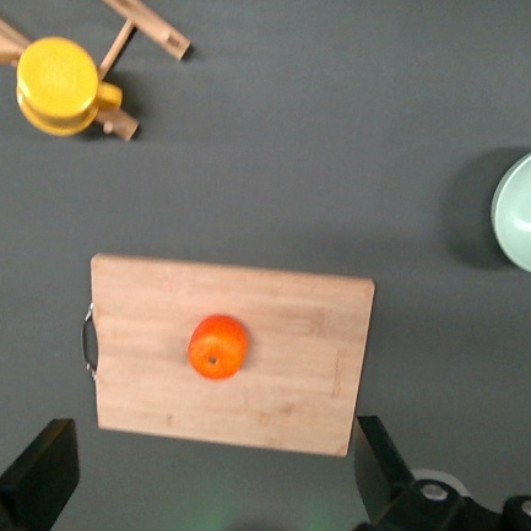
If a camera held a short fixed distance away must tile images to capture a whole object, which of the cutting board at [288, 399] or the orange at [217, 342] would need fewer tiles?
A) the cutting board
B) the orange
B
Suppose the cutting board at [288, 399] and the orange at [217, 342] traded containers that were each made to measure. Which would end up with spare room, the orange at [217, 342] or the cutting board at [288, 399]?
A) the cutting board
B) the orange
B
